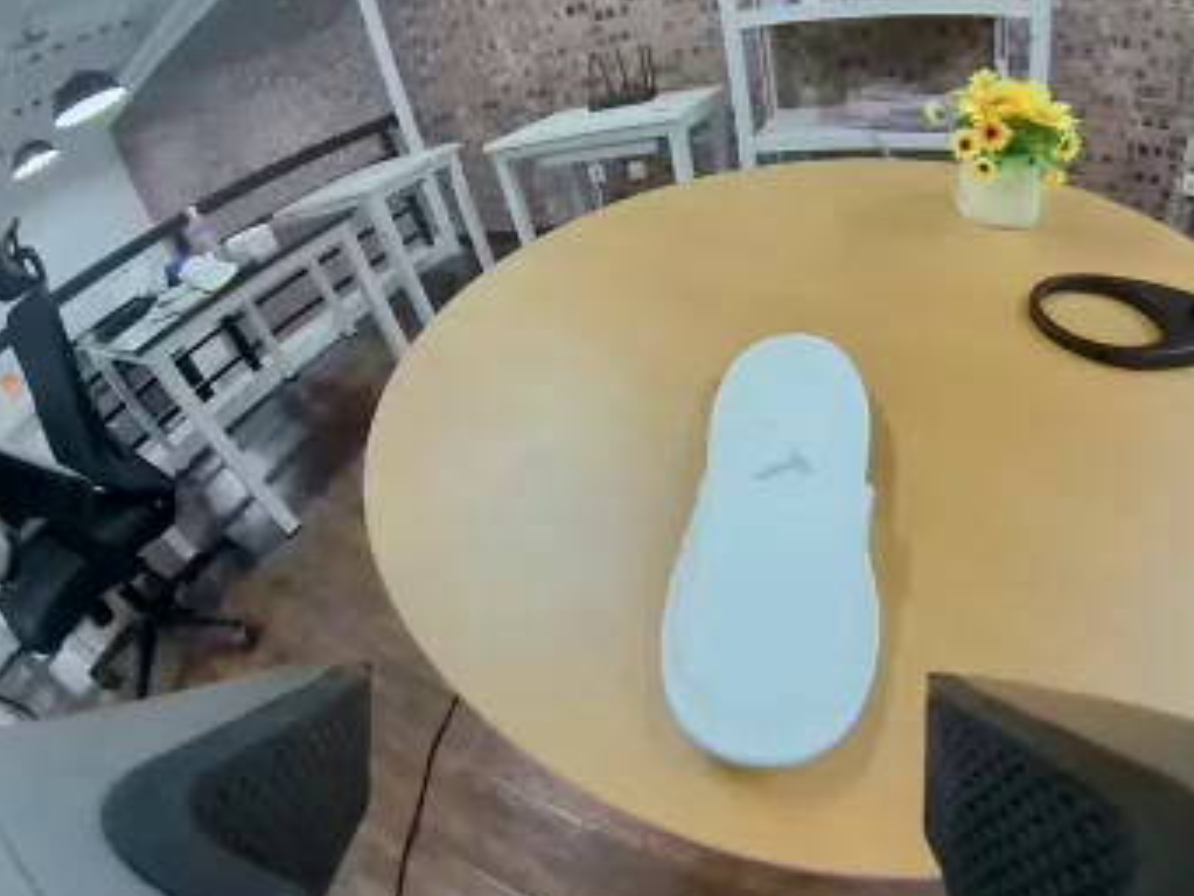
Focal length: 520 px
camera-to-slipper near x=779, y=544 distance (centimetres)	27.0
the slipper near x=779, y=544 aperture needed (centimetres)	9.9
